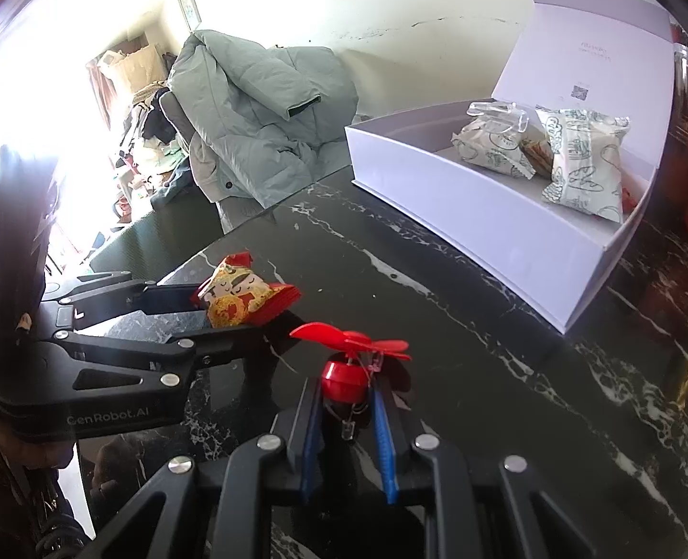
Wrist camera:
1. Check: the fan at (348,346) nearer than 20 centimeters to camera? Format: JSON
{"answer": true}
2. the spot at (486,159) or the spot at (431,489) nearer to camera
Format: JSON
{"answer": "spot at (431,489)"}
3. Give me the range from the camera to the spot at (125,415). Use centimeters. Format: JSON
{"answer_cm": 7.3}
